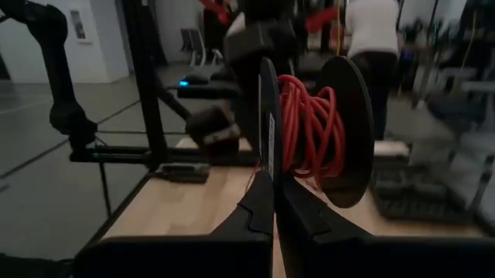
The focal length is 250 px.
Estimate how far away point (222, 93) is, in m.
1.04
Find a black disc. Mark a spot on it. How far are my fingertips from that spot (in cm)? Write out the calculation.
Where the fingertips would meet: at (273, 182), depth ≈ 10.9 cm
Black disc: at (344, 188), depth ≈ 12.2 cm
Ahead = object depth - fingertip depth = 12.2 - 10.9 = 1.3 cm
Right of the fingertips ≈ 3.6 cm
Down from the fingertips ≈ 0.5 cm
Straight-line distance = sqrt(ahead^2 + right^2 + down^2) = sqrt(1.3^2 + 3.6^2 + 0.5^2) = 3.9 cm
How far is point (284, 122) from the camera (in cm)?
11.6
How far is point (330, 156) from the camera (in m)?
0.12
